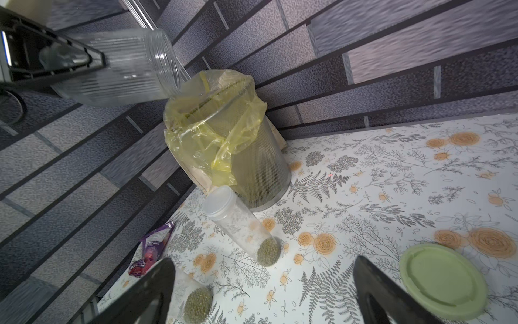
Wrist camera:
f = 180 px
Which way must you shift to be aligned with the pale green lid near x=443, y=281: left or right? Right.
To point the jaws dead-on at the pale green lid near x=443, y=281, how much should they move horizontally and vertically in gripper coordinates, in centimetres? Right 23.1 cm, down 14.1 cm.
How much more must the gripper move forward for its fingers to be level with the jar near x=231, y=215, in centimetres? 15.6 cm.
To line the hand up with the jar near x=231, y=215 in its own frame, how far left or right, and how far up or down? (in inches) Left 1.9 in, down 4.1 in.
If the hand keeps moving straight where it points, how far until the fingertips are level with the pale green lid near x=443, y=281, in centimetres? 8.3 cm.
